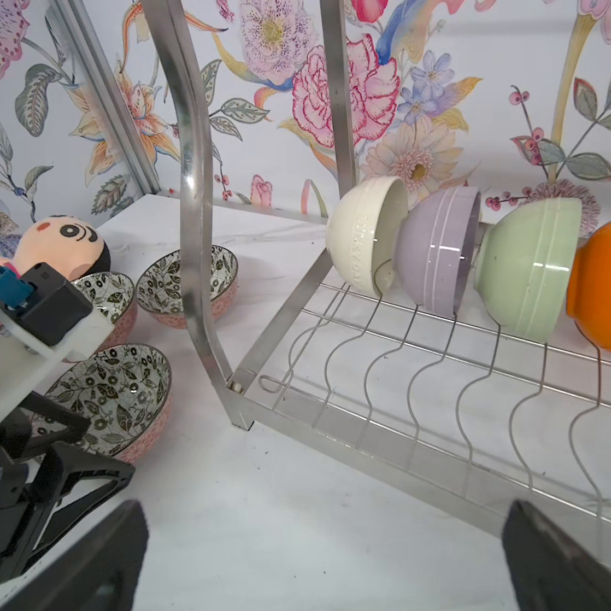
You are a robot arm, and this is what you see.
**Question:** Should the robot shift its gripper right or left to make more space between the gripper and the small round ceramic bowl at (158, 288)?
**Answer:** Right.

**Question:** Would the gripper fingertips be able to reach the leaf-patterned bowl at (107, 288) by moving at most 1000 mm in a straight line? True or false?
**Answer:** True.

